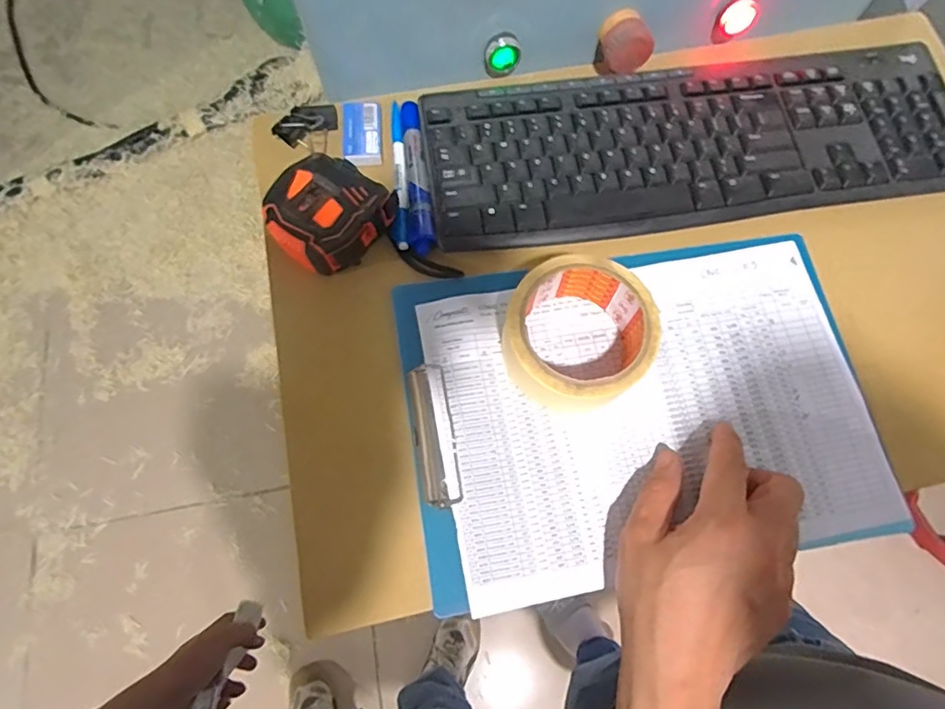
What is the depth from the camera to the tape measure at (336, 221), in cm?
39.4
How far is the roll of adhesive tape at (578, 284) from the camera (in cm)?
36.7
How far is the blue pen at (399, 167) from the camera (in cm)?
42.7
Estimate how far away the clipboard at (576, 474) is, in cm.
37.8
